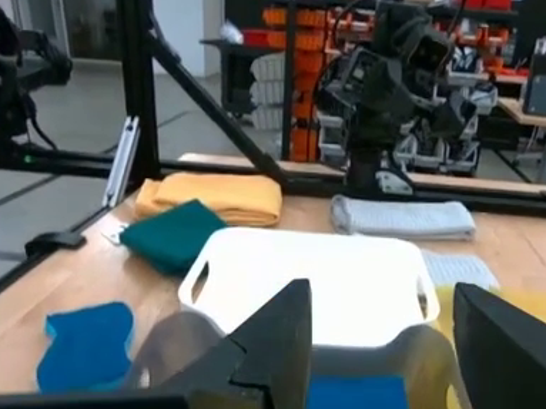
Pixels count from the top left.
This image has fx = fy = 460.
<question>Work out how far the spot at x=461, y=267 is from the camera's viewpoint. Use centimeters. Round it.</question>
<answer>Estimated at 53 centimeters.</answer>
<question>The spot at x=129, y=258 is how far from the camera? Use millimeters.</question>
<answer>Roughly 568 millimeters from the viewpoint.</answer>
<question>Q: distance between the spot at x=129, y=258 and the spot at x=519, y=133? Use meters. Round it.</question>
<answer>About 3.80 meters, straight-line.</answer>
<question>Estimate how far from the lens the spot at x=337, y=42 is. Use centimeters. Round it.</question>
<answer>Roughly 238 centimeters.</answer>
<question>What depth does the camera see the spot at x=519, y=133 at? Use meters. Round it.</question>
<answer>Roughly 3.59 meters.</answer>
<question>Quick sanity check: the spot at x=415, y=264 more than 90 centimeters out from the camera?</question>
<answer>no</answer>
